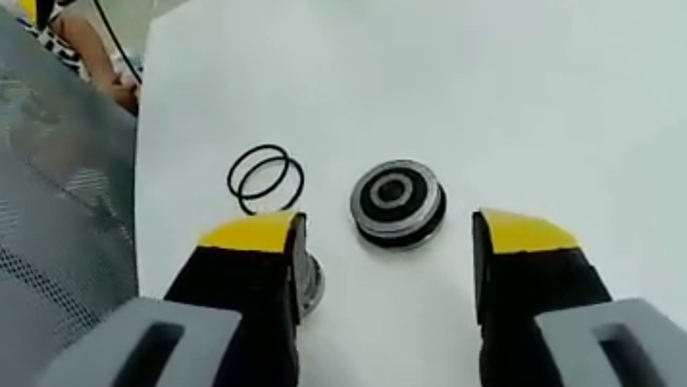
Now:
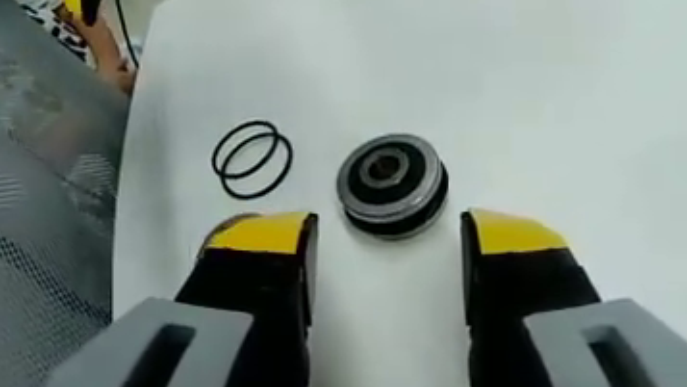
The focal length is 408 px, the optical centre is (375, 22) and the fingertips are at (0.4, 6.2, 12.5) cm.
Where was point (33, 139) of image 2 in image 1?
[30, 151]
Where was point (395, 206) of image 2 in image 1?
[401, 224]
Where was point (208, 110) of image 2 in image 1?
[215, 132]
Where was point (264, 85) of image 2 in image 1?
[265, 107]
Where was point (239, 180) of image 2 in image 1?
[255, 200]
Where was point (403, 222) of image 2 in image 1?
[409, 237]
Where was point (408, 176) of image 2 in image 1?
[413, 198]
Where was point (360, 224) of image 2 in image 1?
[371, 238]
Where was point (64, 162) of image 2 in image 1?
[62, 175]
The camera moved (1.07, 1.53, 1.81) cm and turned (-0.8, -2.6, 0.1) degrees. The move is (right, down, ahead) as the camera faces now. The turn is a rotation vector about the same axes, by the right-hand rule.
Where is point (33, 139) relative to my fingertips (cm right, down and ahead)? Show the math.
Match in image 1: (30, 151)
Lens distortion: too large to triangulate
Depth by eye ≈ 19.9 cm
Right of the camera ≈ -23.7 cm
Down from the camera ≈ 8.1 cm
From the fingertips = (right, down, depth) − fingertips = (-23.7, 8.1, 19.9) − (0.4, 6.2, 12.5) = (-24.1, 1.9, 7.4) cm
Between the fingers? no
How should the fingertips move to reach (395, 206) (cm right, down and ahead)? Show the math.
Match in image 1: (401, 224)
Lens distortion: large, but it has little effect on this depth
With the camera's turn undone = (401, 224) rotated by (0.8, 2.6, -0.1) degrees = (420, 218)
Disparity in x = 420 − 395 = 25 px
Pixels from centre = 420 − 375 = 45 px
Depth = (focal length × move right − pixels from centre × move ahead) / disparity = (408 × 1.07 − 45 × 1.81) / 25 = (436.56 − 81.45) / 25 = 355.11 / 25 = 14.2 cm
Right of the camera ≈ 0.7 cm
Down from the camera ≈ 6.9 cm
From the fingertips = (right, down, depth) − fingertips = (0.7, 6.9, 14.2) − (0.4, 6.2, 12.5) = (0.3, 0.7, 1.7) cm
Between the fingers? no
